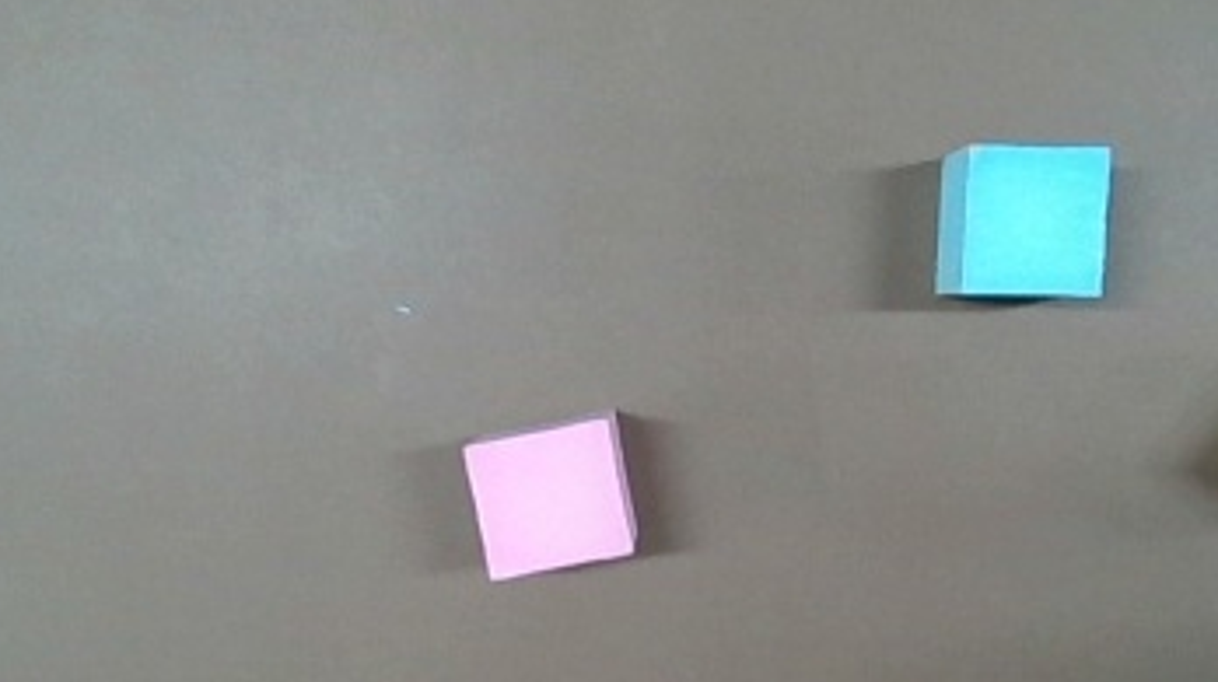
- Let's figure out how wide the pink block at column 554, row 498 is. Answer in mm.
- 65mm
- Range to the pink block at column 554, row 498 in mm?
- 581mm
